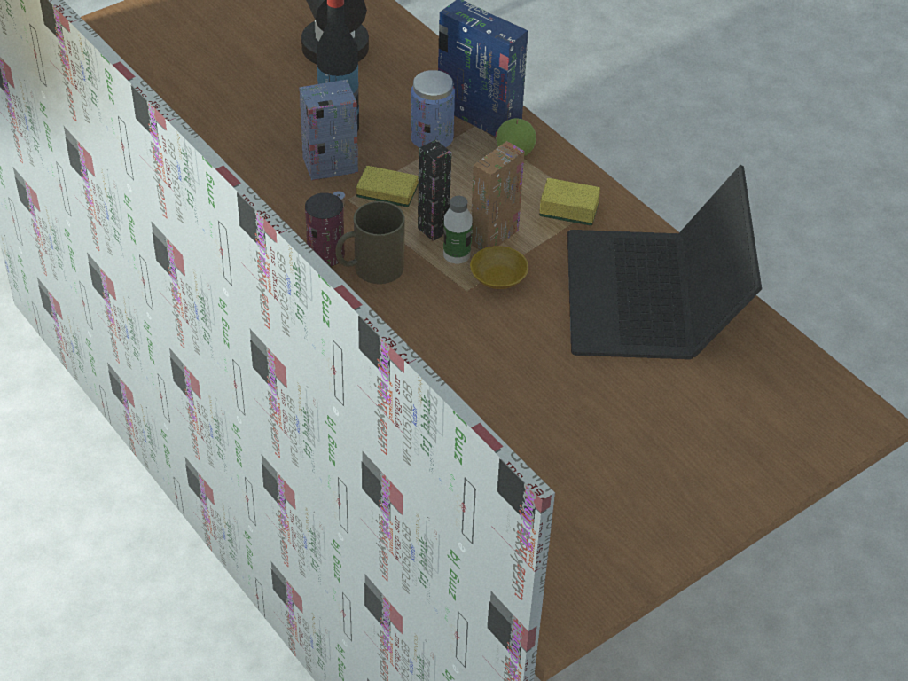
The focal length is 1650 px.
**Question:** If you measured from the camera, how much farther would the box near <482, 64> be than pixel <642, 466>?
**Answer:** 46 cm

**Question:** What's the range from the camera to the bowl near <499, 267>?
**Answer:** 290 cm

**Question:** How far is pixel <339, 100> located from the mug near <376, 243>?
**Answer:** 32 cm

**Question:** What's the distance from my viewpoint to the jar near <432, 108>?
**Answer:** 304 cm

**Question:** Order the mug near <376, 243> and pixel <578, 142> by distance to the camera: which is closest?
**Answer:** the mug near <376, 243>

